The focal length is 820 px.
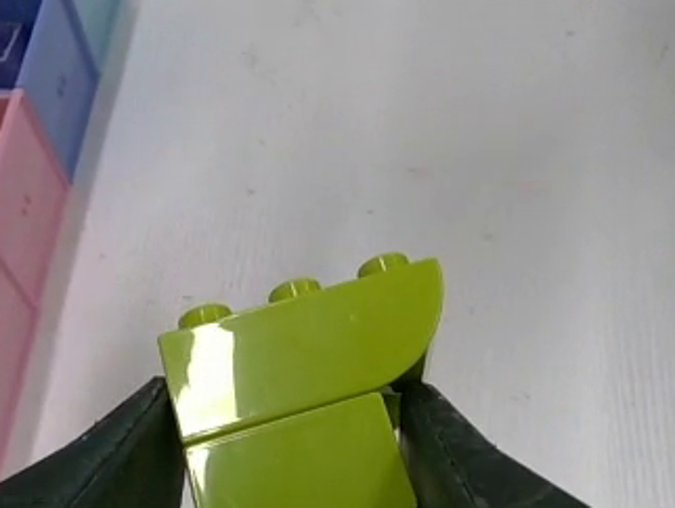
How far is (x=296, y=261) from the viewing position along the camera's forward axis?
0.410 metres

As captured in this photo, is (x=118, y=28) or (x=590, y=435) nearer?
(x=590, y=435)

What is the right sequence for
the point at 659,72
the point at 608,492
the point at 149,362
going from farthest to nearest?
the point at 659,72 → the point at 149,362 → the point at 608,492

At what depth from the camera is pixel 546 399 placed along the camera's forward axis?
1.220 feet

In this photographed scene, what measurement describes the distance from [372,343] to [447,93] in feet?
1.165

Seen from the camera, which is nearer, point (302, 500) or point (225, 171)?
point (302, 500)

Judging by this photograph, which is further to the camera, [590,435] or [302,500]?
[590,435]

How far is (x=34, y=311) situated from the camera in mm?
390

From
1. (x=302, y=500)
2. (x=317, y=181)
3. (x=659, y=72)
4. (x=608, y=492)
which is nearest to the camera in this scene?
(x=302, y=500)

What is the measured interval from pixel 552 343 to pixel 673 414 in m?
0.062

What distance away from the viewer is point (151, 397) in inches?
5.19

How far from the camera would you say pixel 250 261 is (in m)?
0.411

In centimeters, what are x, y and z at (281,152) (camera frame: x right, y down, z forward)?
(-3.0, -5.4, 44.6)

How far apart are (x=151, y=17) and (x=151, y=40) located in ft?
0.061

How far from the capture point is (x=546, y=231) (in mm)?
418

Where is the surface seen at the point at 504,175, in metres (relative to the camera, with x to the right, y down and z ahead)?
(0.087, -0.041, 0.436)

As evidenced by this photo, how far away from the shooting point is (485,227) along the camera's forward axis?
42.0cm

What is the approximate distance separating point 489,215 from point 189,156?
16.2 cm

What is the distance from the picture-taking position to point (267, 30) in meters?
0.493

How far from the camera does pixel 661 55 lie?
0.479 meters

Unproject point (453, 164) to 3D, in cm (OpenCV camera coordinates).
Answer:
(6.1, -4.7, 44.1)

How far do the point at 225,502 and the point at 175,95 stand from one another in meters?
0.379

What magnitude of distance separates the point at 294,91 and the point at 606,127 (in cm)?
17.3
